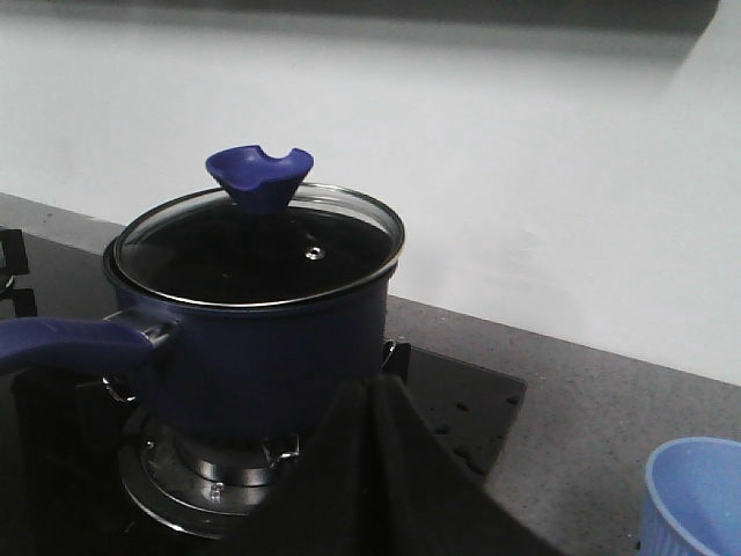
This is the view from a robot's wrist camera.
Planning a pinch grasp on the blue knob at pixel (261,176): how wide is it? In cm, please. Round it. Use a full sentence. The real width of the blue knob at pixel (261,176) is roughly 5 centimeters.
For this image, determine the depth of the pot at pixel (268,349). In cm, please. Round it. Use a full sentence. Seen from the camera, the pot at pixel (268,349) lies at a depth of 28 centimeters.
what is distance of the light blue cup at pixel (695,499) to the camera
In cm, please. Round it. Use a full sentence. The z-distance from the camera to the light blue cup at pixel (695,499) is 26 centimeters.
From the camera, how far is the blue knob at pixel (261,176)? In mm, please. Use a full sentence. In camera coordinates, the blue knob at pixel (261,176) has a depth of 327 millimeters.
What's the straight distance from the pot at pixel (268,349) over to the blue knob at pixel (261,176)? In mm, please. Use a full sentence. The estimated distance from the blue knob at pixel (261,176) to the pot at pixel (268,349) is 105 millimeters.
